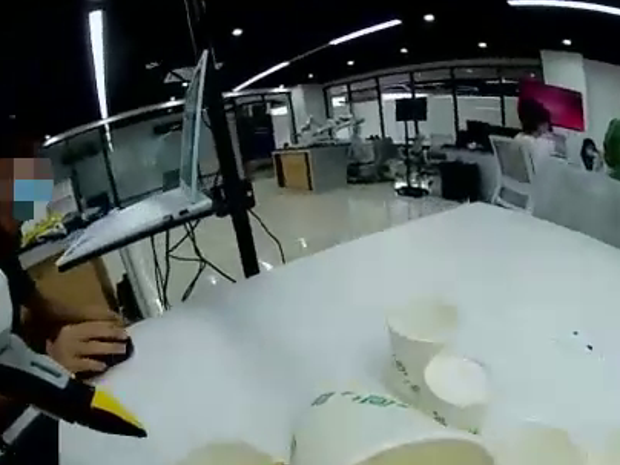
What's the distance from my viewpoint to the spot at x=178, y=103 (centimeters)? Just the number.
521
What's the distance from my viewpoint to the spot at x=335, y=40 (centimeters)? Just the number.
385
What's the distance from my viewpoint to the spot at x=358, y=114 (centimeters)? Just the number.
571
What's the distance from my viewpoint to the spot at x=312, y=227 (centimeters)? Just the number.
311
What's the distance from my viewpoint to the spot at x=163, y=390 (centimeters)? Just the number.
31
What's the distance from my viewpoint to the spot at x=439, y=344 (centimeters)? Just the number.
24
Straight-line distance, the spot at x=358, y=114 to the spot at x=335, y=40 (centimeters)? Just the number.
198
